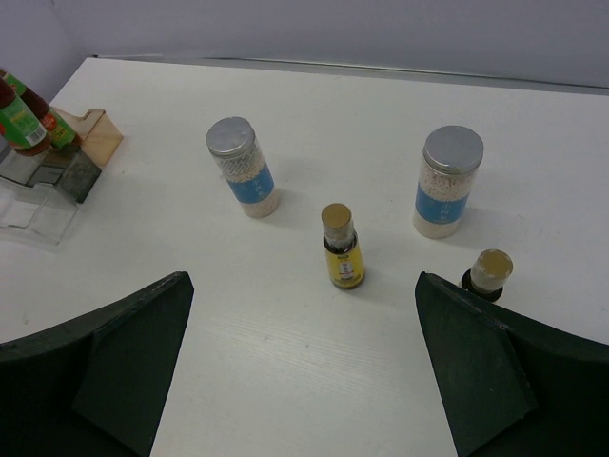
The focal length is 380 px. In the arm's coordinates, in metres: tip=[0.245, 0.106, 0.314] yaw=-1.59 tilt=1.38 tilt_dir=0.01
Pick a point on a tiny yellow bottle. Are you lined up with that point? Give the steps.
Tiny yellow bottle: pixel (343, 254)
Spot straight below the gripper: (352, 384)
Offset right in the image ≈ 0.005 m (as if seen from straight overhead; perspective puts the point's pixel left of the landing spot)
Offset up in the image ≈ 0.114 m
Image right, in the arm's axes = (cos(yaw), sin(yaw)) = (cos(-1.59), sin(-1.59)) = (-0.019, -1.000)
Image up, in the arm's axes = (-sin(yaw), cos(yaw)) = (1.000, -0.019)
Move = offset right × image right + offset up × image up = 0.005 × (-0.019, -1.000) + 0.114 × (1.000, -0.019) = (0.114, -0.007) m
Target = tip + move = (0.245, 0.106) + (0.114, -0.007) = (0.359, 0.099) m
Distance to move = √(0.114² + (-0.007)²) = 0.114 m
Lined up (within 0.02 m)? 0.114 ≥ 0.02, so no
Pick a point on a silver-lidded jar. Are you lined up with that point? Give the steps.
Silver-lidded jar: pixel (231, 140)
Spot straight below the gripper: (352, 384)
Offset right in the image ≈ -0.115 m
Offset up in the image ≈ 0.248 m
Image right, in the arm's axes = (cos(yaw), sin(yaw)) = (cos(-1.59), sin(-1.59)) = (-0.019, -1.000)
Image up, in the arm's axes = (-sin(yaw), cos(yaw)) = (1.000, -0.019)
Move = offset right × image right + offset up × image up = -0.115 × (-0.019, -1.000) + 0.248 × (1.000, -0.019) = (0.250, 0.110) m
Target = tip + move = (0.245, 0.106) + (0.250, 0.110) = (0.495, 0.216) m
Distance to move = √(0.250² + 0.110²) = 0.273 m
Lined up (within 0.02 m)? 0.273 ≥ 0.02, so no
